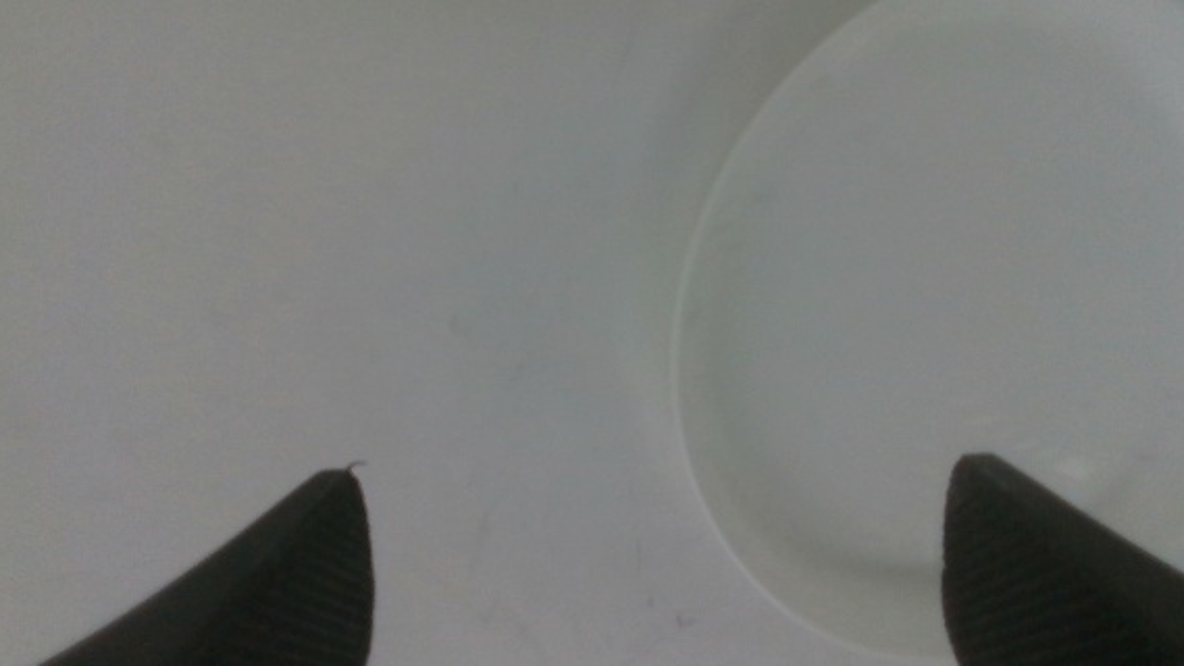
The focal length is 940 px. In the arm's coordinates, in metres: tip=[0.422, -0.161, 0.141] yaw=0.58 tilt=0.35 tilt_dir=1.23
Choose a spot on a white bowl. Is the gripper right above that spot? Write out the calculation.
White bowl: at (1001, 313)
Where the gripper would land: (514, 338)
Error right in the picture ≈ 0.133 m
Error up in the picture ≈ -0.006 m, ignoring height (the point only appears above the landing spot because of the viewpoint)
Picture right, in the arm's axes = (cos(yaw), sin(yaw)) = (cos(0.58), sin(0.58)) = (0.836, 0.548)
Picture up, in the arm's axes = (-sin(yaw), cos(yaw)) = (-0.548, 0.836)
Move = error right · picture right + error up · picture up = 0.133 · (0.836, 0.548) + (-0.006) · (-0.548, 0.836) = (0.114, 0.068) m
New position = tip + move = (0.422, -0.161) + (0.114, 0.068) = (0.536, -0.093) m
Distance to move = √(0.114² + 0.068²) = 0.133 m
Lined up (within 0.02 m)? 0.133 ≥ 0.02, so no
